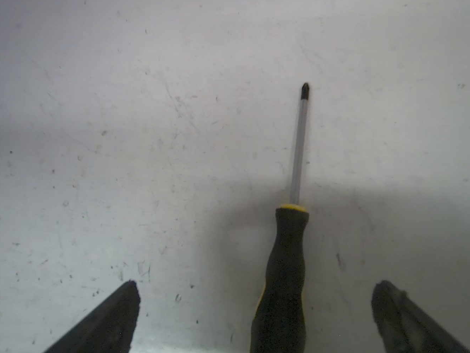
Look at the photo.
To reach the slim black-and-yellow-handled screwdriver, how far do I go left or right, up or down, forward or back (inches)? right: 0.4, then down: 0.8, then back: 0.0
